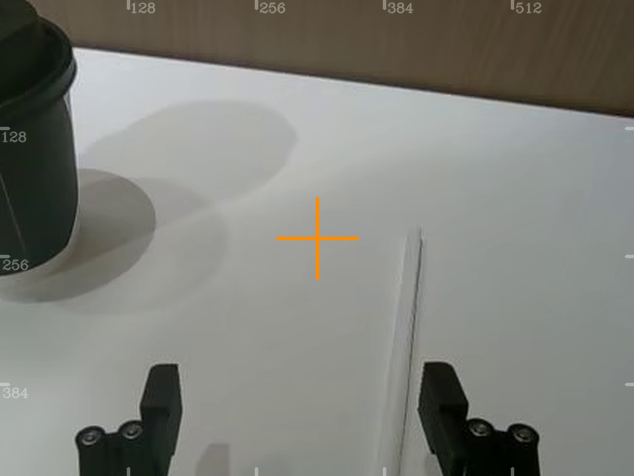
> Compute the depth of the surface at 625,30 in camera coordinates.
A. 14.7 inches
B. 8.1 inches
A
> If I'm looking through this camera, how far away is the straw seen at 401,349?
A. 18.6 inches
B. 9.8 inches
B
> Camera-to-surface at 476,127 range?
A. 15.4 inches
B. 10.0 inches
A
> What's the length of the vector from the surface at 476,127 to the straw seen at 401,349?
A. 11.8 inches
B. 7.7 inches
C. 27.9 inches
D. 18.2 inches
B
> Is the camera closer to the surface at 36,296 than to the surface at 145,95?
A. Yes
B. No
A
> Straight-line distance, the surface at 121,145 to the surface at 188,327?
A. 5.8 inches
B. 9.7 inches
A
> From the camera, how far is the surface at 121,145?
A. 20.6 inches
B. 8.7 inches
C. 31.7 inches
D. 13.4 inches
D
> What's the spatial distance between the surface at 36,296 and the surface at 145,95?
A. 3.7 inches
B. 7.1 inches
B
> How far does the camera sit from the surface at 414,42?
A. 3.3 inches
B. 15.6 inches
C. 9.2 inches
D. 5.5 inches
B
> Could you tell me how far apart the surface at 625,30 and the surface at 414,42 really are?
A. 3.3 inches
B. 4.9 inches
B
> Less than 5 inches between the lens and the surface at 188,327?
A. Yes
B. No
B
